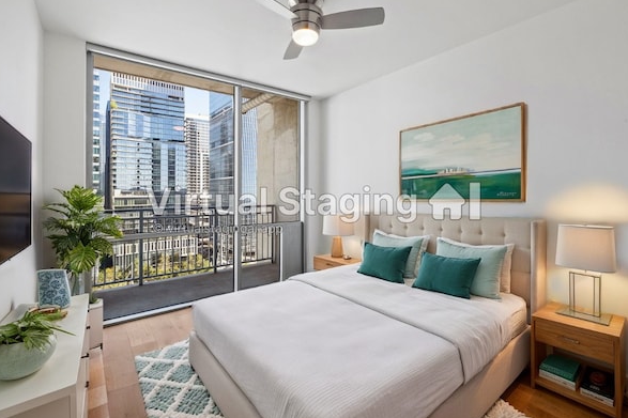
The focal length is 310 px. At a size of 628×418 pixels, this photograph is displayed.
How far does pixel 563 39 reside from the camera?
7.76 ft

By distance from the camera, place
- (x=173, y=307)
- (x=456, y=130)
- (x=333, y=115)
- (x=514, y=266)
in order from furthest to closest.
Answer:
(x=333, y=115)
(x=173, y=307)
(x=456, y=130)
(x=514, y=266)

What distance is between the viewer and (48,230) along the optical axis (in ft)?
8.95

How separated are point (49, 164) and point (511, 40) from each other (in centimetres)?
424

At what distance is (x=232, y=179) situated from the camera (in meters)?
4.07

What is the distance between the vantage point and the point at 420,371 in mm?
1451

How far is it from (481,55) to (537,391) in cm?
279

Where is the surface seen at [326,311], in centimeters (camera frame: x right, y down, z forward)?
(9, 70, 211)

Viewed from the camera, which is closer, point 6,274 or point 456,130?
point 6,274

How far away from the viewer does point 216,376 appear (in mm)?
1883

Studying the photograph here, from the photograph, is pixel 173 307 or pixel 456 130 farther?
pixel 173 307

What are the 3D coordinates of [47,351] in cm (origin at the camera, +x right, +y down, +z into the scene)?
(-113, 60, 131)

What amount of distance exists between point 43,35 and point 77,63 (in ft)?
0.96

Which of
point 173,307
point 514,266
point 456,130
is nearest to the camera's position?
point 514,266

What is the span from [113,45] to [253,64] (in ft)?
4.38

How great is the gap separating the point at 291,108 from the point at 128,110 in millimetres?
2172

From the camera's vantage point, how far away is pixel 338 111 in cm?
445

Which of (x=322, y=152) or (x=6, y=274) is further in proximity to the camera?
(x=322, y=152)

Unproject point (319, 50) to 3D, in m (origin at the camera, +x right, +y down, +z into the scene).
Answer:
(0.06, -1.60, 3.09)

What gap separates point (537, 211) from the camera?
2536 mm

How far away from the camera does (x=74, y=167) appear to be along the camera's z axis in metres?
2.91

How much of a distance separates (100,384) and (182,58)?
3038 mm

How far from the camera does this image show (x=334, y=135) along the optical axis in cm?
454
